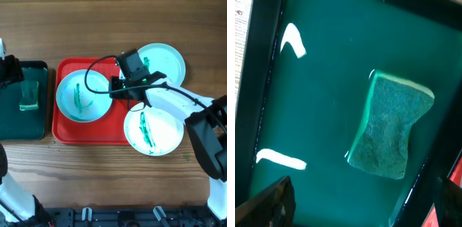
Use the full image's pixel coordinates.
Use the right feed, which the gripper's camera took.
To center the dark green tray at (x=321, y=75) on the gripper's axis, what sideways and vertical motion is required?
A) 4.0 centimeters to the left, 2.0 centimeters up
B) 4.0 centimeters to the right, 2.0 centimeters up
A
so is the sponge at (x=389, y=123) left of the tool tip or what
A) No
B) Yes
A
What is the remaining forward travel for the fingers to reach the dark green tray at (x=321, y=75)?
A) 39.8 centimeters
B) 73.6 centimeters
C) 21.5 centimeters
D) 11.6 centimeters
D
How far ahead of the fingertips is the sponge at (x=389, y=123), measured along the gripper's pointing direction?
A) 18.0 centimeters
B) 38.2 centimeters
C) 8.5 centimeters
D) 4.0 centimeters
C
